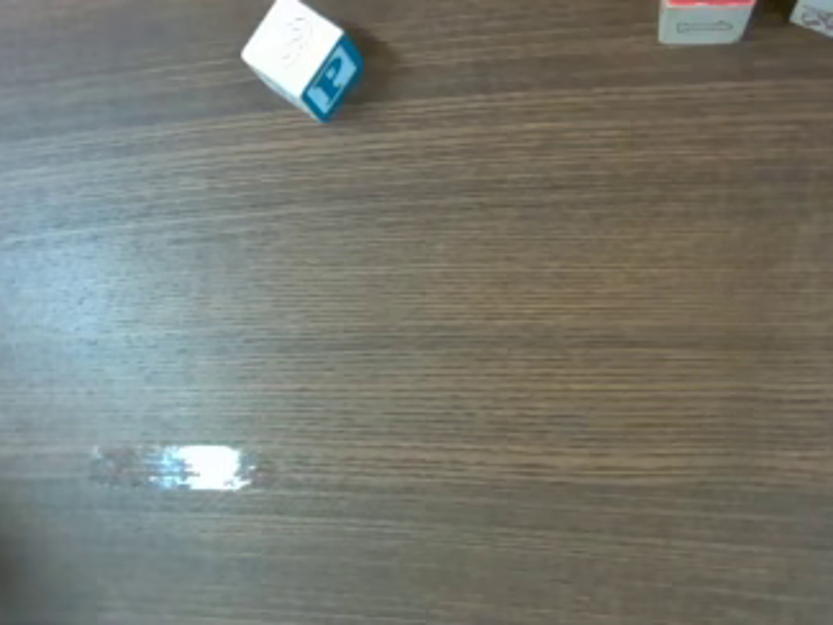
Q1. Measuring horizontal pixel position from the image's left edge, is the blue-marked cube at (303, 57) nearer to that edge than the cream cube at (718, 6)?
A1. yes

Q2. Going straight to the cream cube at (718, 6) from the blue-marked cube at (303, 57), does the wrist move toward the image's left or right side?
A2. right

